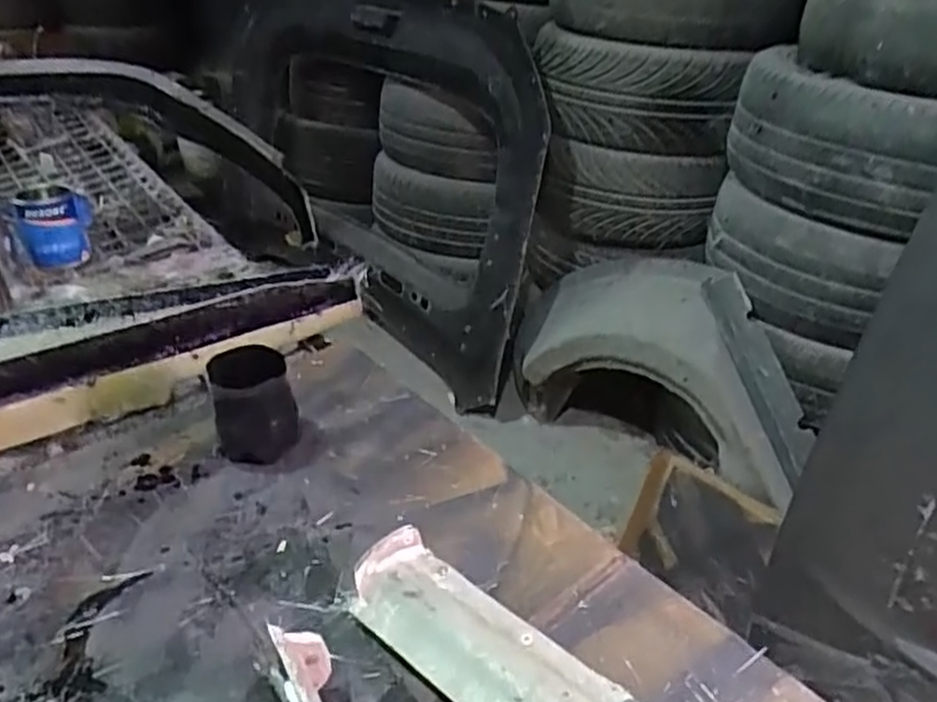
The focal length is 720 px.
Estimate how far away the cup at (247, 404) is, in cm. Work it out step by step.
Edges: (254, 344), (254, 464)
Actual span ≈ 15.1 cm
Span in pixels = 464 - 344 = 120 px
Distance = focal length * actual span / span in pixels = 720 * 15.1 / 120 = 90.6 cm
